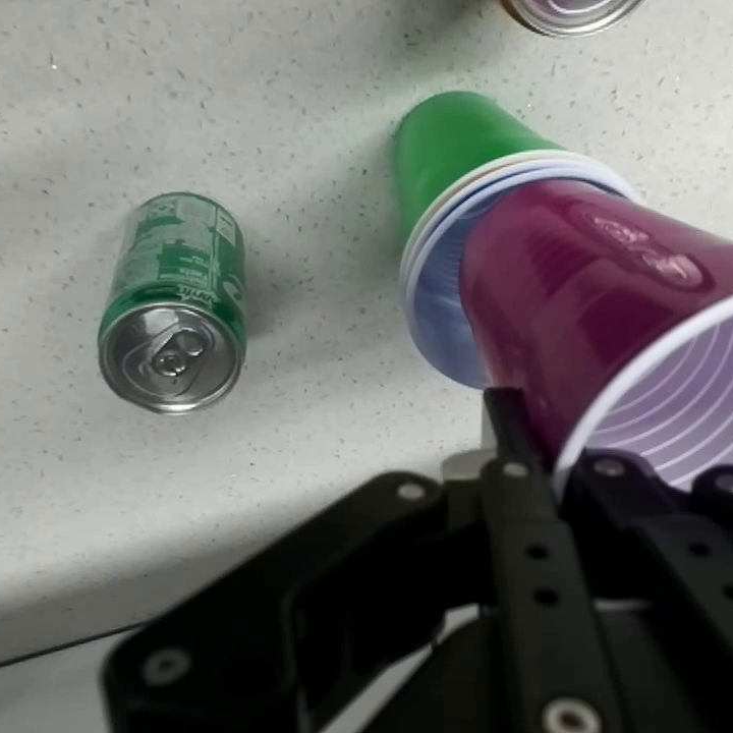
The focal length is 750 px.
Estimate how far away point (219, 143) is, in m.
0.349
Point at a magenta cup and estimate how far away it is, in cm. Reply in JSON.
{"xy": [657, 303], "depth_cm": 13.4}
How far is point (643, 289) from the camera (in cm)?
14.0
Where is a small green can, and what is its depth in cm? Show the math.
Position in the image: (172, 334)
Endpoints: (108, 302), (242, 302)
Apparent size = 242 - 108 = 134 px
True size ≈ 5.1 cm
Distance = focal length * true size / apparent size = 750 * 5.1 / 134 = 28.5 cm
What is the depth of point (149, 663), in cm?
8.6
